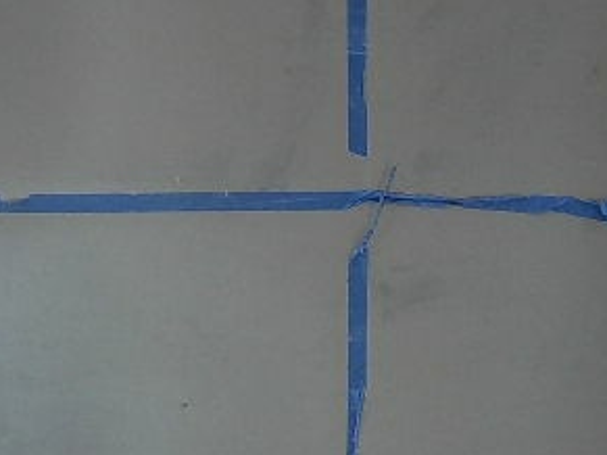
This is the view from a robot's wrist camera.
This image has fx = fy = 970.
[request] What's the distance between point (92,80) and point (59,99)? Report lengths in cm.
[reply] 2.0 cm
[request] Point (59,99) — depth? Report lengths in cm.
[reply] 50.3 cm
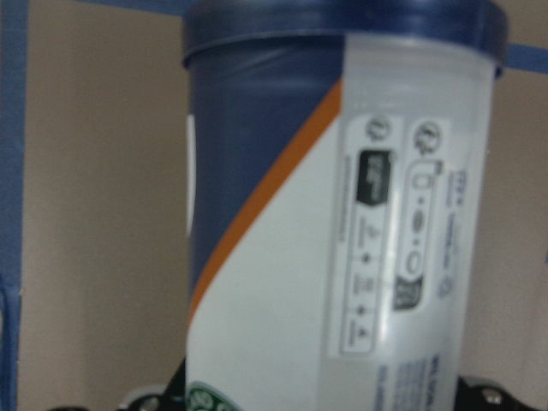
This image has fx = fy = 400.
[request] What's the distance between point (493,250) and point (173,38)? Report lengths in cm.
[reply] 14.3 cm
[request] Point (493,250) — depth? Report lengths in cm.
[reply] 15.6 cm
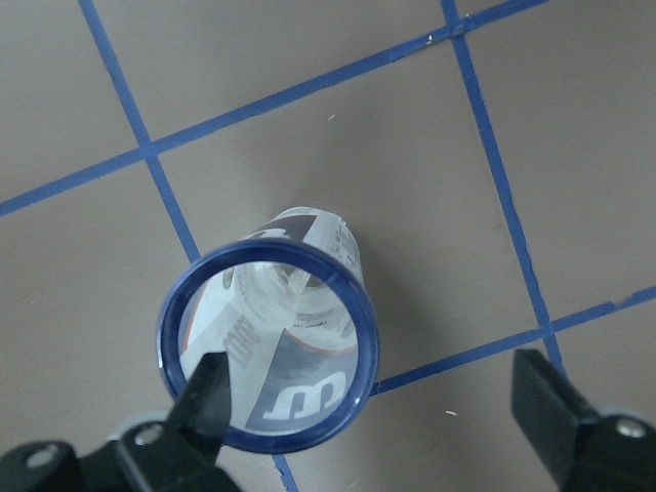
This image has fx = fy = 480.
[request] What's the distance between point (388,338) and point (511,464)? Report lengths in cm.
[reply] 15.0 cm
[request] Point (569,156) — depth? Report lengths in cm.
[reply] 35.6 cm
